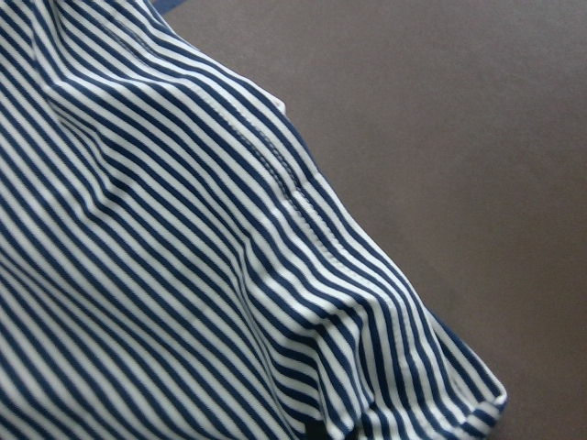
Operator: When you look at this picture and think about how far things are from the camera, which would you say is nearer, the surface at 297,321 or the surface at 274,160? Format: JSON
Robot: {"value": "surface at 297,321"}
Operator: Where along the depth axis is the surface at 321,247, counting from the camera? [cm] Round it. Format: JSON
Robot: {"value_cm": 17}
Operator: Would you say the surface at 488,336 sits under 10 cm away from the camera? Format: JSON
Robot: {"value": false}
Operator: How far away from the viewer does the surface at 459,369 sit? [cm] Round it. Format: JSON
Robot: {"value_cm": 17}
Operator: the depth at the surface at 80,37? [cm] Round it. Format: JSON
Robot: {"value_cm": 20}
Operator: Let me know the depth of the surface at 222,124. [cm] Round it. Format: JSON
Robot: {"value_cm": 18}
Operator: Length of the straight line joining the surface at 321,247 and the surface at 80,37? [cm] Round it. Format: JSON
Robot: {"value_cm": 15}
